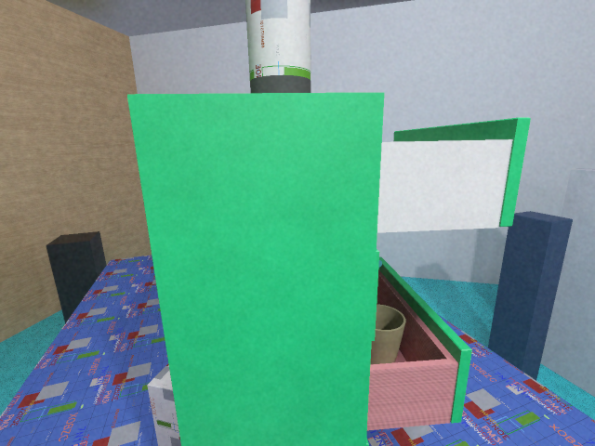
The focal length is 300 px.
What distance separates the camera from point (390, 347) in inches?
15.70

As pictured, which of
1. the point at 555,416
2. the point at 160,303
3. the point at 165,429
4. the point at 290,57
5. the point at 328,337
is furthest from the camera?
the point at 555,416

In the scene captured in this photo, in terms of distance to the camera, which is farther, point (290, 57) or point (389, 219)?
point (290, 57)

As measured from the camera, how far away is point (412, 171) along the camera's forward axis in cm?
26.6

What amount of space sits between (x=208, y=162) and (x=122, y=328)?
975 mm

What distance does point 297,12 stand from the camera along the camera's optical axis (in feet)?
1.069

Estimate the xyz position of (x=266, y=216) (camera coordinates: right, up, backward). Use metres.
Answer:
(-0.025, 0.005, -0.240)

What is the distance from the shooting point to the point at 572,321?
1667 mm

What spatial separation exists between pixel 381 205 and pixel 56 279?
9.017 ft

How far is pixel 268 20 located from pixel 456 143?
0.237 m

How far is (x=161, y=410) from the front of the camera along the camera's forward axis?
52.8 centimetres

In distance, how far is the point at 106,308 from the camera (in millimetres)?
1084

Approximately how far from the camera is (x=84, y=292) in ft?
7.570

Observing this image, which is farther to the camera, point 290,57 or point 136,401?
point 136,401

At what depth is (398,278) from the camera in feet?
1.604

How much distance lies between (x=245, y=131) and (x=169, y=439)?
59.8 centimetres

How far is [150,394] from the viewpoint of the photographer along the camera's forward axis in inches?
20.69

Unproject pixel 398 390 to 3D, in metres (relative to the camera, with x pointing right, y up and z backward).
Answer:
(0.111, -0.185, -0.327)

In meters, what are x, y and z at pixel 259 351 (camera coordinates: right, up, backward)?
(-0.035, -0.118, -0.272)

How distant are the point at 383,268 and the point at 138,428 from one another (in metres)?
0.606

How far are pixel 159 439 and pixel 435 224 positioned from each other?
0.620 m

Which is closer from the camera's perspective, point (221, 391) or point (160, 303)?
point (160, 303)

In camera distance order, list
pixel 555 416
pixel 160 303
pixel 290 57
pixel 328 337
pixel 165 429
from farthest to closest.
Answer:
pixel 555 416 > pixel 165 429 > pixel 290 57 > pixel 328 337 > pixel 160 303
